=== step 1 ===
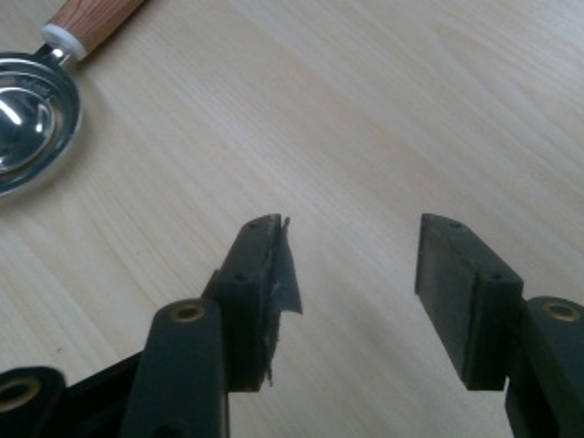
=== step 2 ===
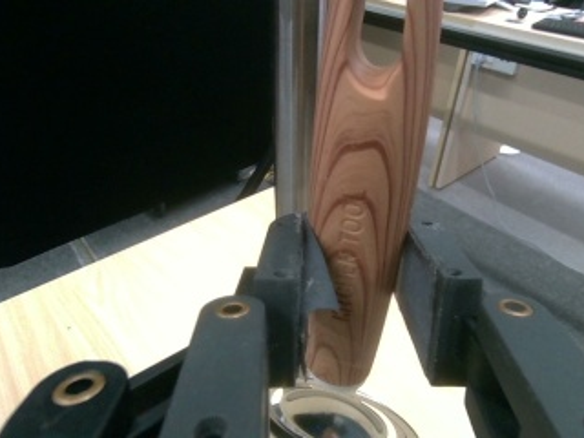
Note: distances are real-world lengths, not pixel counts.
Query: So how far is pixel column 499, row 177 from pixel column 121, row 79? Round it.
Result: 183 cm
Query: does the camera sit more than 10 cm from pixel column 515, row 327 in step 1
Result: No
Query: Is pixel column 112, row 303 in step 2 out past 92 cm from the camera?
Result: No
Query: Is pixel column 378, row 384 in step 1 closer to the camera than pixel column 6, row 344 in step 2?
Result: Yes
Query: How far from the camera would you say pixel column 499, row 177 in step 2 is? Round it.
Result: 201 cm
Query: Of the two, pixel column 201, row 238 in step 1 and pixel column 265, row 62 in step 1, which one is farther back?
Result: Pixel column 265, row 62 in step 1
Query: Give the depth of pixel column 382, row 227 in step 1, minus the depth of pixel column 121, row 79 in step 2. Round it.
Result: -77 cm
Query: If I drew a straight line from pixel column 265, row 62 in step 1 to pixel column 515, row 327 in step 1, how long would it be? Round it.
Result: 17 cm
